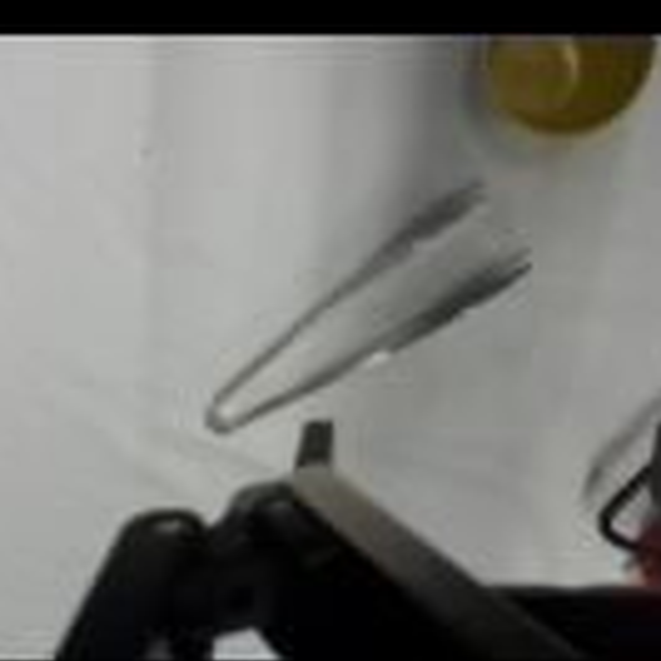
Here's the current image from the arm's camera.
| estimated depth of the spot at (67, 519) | 464mm |
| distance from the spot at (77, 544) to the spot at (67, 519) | 22mm |
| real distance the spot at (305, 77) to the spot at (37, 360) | 264mm |
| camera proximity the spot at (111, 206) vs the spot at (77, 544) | The spot at (111, 206) |
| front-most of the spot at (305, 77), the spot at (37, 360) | The spot at (305, 77) |
